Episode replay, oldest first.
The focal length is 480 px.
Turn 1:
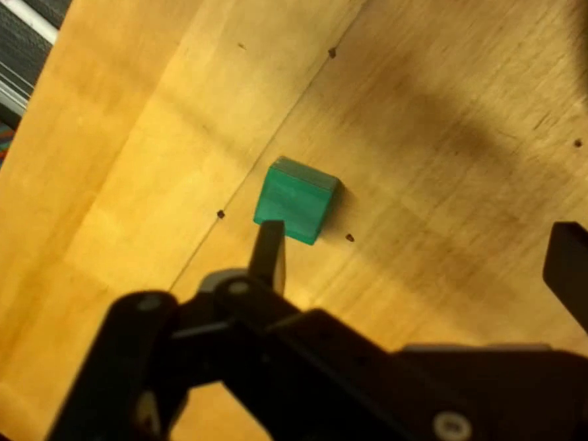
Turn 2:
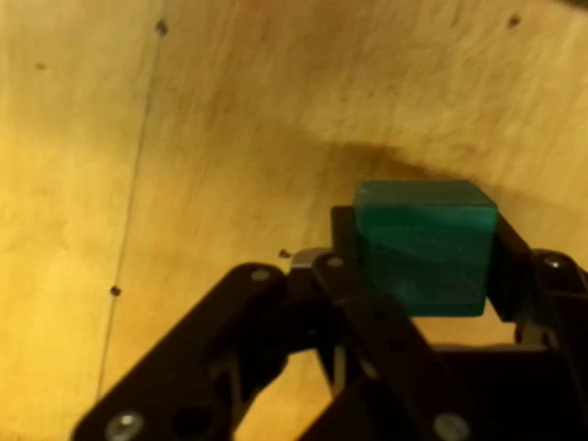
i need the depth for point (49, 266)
24.1 cm.
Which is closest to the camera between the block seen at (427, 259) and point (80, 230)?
The block seen at (427, 259).
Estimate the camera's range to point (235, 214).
22.3 cm.
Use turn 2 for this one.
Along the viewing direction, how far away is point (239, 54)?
20.0 cm.
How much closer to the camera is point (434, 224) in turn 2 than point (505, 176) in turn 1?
12.3 cm.
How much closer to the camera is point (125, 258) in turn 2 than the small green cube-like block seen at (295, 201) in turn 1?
4.3 cm.
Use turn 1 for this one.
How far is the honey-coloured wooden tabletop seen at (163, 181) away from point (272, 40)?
11.8 cm.
